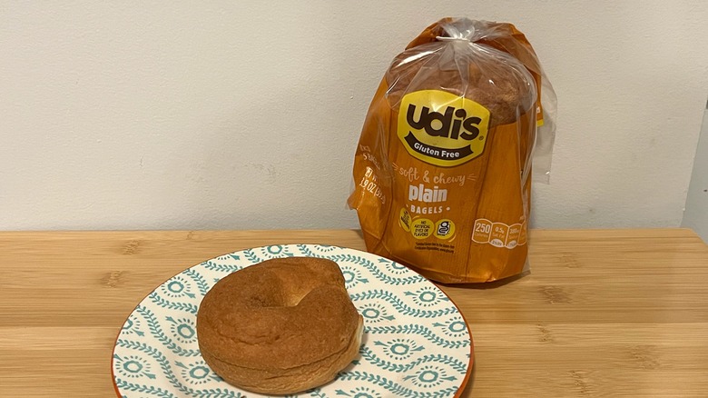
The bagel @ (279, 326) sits 63.1 cm from the camera.
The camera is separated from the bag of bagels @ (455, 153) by 68.7 cm.
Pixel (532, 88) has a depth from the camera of 69.8 cm.
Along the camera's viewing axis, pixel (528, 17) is 75.0 cm out.
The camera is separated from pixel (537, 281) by 75.3 cm.
